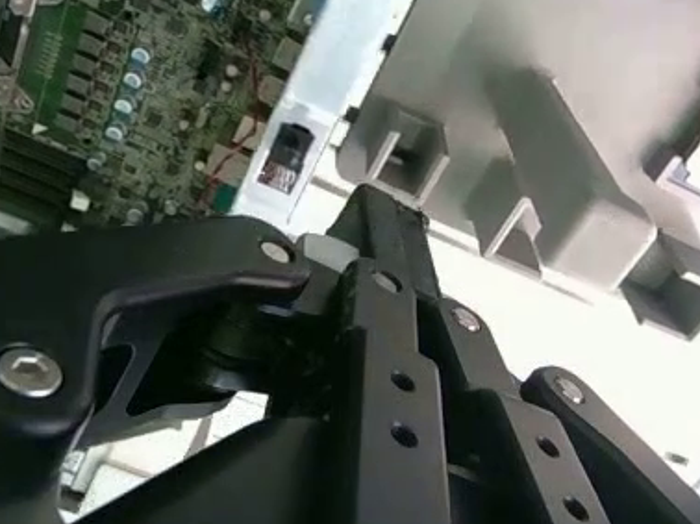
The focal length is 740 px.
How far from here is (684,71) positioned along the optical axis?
34.6cm

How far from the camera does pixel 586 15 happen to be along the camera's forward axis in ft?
1.096

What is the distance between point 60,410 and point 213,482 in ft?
0.056

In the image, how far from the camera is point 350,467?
0.243 ft

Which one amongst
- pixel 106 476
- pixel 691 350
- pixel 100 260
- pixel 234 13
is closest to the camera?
pixel 100 260

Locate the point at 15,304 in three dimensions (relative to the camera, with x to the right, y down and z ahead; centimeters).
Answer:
(-3.6, 0.5, 7.8)

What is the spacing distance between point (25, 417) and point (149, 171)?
312 millimetres

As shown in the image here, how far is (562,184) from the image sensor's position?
25.5 cm

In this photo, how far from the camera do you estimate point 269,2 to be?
0.320 metres

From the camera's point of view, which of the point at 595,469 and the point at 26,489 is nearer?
the point at 26,489

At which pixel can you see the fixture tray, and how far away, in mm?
(573, 180), 248 mm

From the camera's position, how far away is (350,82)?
0.605 ft

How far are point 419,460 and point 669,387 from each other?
0.425 metres

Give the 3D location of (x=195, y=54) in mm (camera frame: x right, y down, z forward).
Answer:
(-71, -95, 333)

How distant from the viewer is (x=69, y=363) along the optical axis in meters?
0.074

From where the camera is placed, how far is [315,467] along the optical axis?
0.083m

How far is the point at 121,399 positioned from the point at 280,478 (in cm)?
2.9

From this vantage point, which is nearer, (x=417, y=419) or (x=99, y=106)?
(x=417, y=419)
